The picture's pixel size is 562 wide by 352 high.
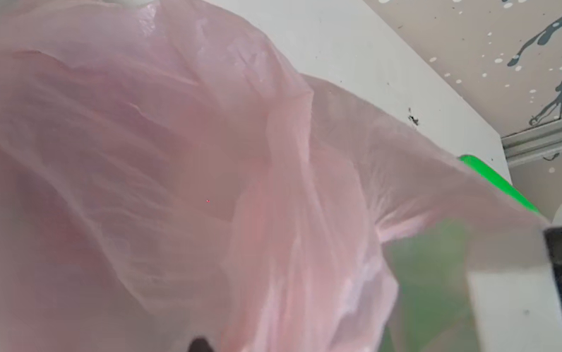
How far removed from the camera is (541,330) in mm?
137

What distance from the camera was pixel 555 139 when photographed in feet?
3.150

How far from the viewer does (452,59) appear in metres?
0.820

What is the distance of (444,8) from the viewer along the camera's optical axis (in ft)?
2.387

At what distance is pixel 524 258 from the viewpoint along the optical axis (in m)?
0.139

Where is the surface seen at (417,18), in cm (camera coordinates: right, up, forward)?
(20.7, 23.1, 74.4)

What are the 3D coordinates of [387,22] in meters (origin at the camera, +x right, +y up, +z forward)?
(0.164, 0.228, 0.749)

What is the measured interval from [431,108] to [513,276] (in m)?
0.651

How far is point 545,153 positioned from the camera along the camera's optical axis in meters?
0.975

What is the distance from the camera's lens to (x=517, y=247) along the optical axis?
14.4 cm

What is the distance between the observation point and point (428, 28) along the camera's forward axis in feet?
2.503

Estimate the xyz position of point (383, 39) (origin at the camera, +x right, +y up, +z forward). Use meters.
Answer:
(0.146, 0.188, 0.700)

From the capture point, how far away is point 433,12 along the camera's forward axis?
2.409 feet
